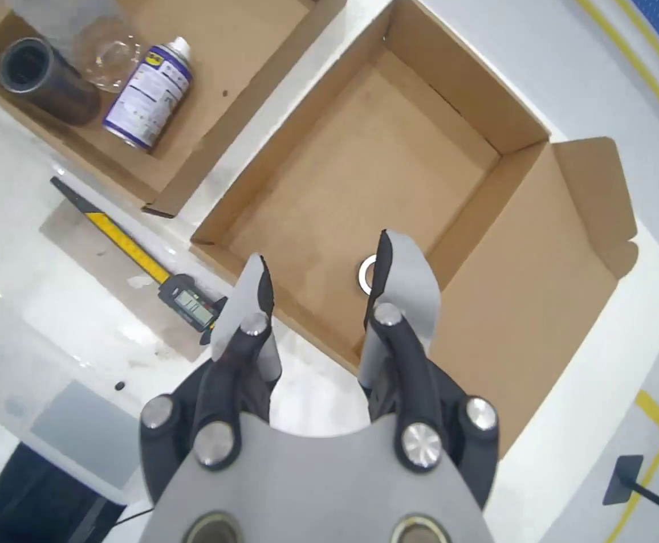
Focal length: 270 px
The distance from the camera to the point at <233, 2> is 10.6 inches.
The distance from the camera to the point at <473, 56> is 10.0 inches.
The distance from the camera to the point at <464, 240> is 11.4 inches.
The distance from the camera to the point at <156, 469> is 2.4 inches.
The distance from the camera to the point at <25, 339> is 10.4 inches.
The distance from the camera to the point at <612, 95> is 52.8 inches.
